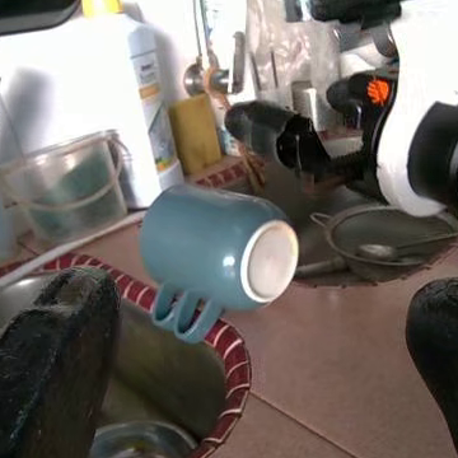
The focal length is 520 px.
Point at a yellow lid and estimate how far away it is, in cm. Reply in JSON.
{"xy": [103, 1], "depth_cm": 51.8}
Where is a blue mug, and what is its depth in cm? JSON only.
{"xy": [222, 249], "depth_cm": 32.7}
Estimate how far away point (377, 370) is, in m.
0.29
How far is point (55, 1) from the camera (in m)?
0.52
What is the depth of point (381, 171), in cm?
23.5
